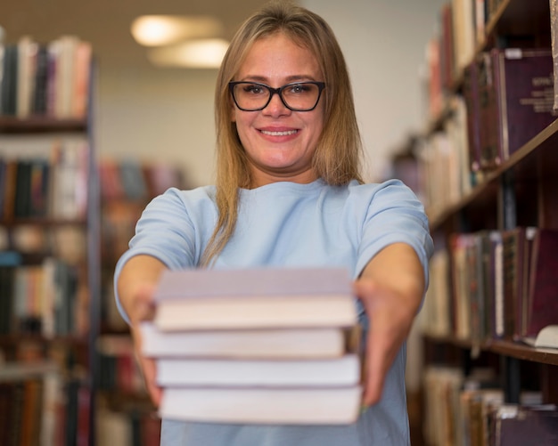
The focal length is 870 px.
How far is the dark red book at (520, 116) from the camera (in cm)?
198.3
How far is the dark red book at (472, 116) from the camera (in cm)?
220.7
